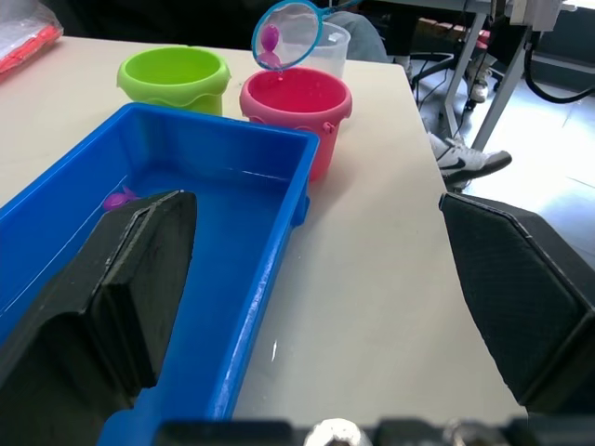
how far between point (x=300, y=366) and point (x=394, y=195)
Report lengths in cm. Just the number. 22.8
Tell me the depth offset from point (x=394, y=195) to point (x=402, y=111). Report lengths in cm. Just the number. 15.0
Find the distance between point (x=343, y=174) and the camera. Report lengths in cm. Just the number. 43.8
